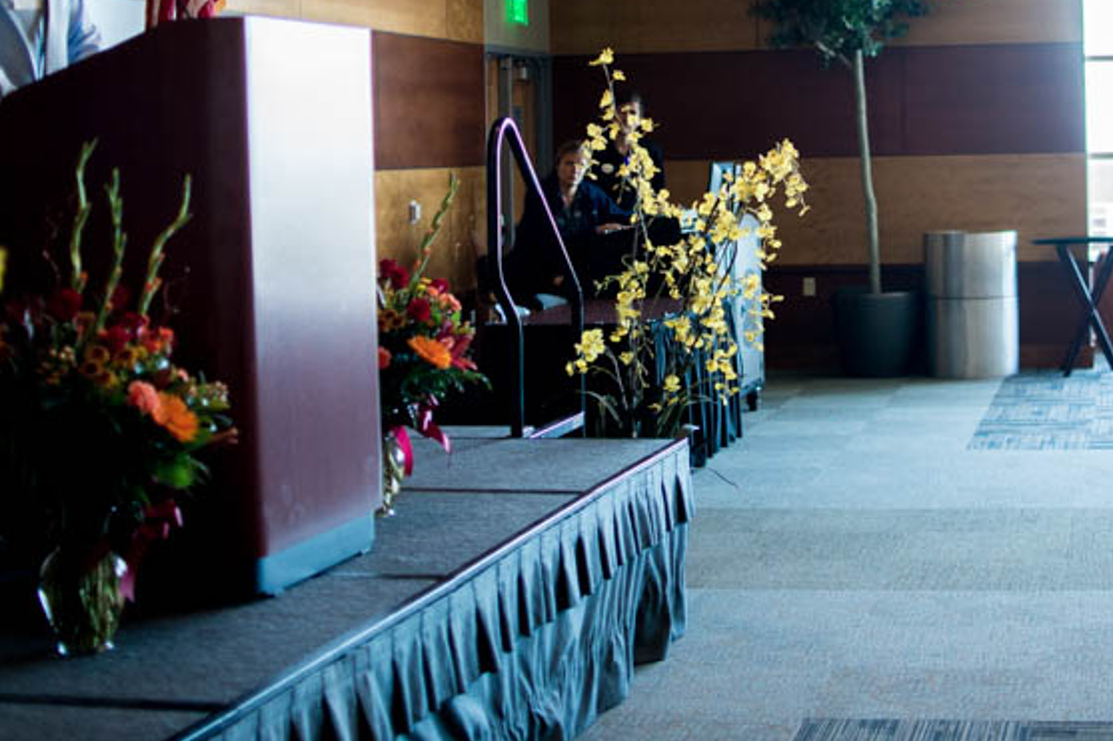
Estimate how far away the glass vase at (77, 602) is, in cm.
268.4
